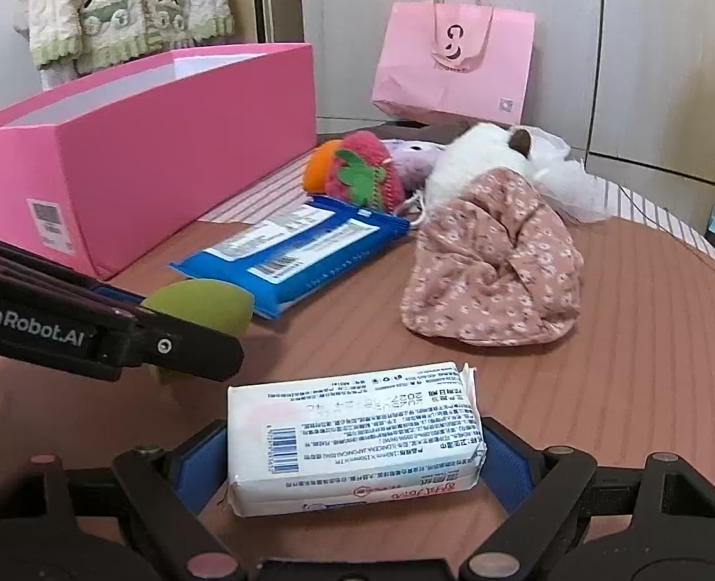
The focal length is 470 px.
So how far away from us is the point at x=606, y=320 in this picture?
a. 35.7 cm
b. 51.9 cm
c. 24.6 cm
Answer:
c
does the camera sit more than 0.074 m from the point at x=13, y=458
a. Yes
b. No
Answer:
a
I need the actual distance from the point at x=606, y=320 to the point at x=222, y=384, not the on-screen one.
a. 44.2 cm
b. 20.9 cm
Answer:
b
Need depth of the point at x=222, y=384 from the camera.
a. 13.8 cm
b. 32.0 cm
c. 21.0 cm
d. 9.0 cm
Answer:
c
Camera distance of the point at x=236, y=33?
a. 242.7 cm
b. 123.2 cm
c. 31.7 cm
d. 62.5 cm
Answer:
b
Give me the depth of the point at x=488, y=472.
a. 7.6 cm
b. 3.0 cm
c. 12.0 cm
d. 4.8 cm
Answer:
c
